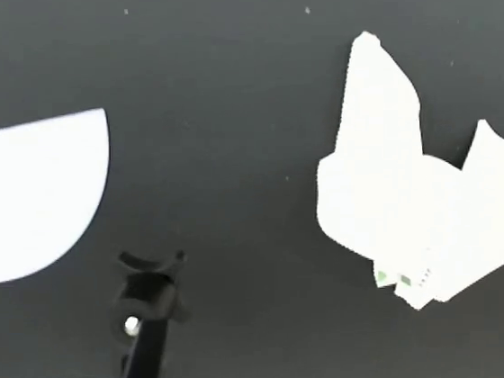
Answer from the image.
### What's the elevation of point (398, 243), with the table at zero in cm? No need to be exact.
0 cm

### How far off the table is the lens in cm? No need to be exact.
46 cm

